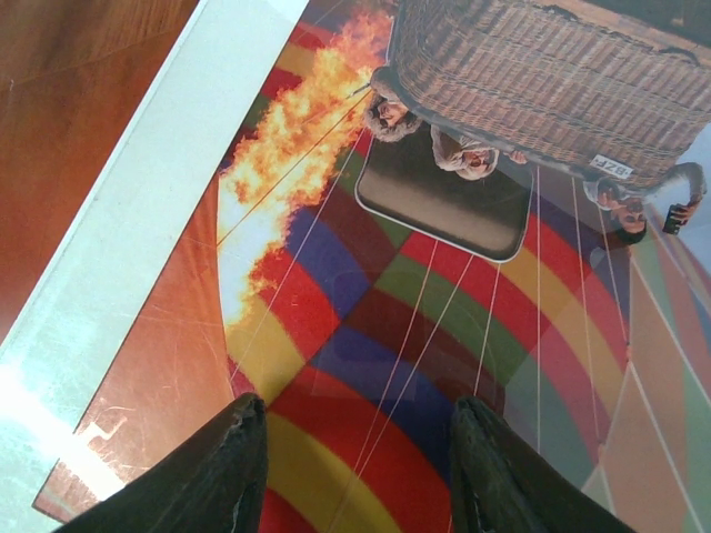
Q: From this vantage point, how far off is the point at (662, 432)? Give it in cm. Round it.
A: about 10 centimeters
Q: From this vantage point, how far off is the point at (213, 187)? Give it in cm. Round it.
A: about 11 centimeters
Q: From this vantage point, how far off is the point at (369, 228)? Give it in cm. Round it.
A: about 10 centimeters
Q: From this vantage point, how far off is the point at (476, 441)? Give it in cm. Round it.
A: about 8 centimeters
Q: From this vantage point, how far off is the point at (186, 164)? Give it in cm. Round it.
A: about 11 centimeters
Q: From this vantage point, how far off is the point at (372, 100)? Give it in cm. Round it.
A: about 11 centimeters
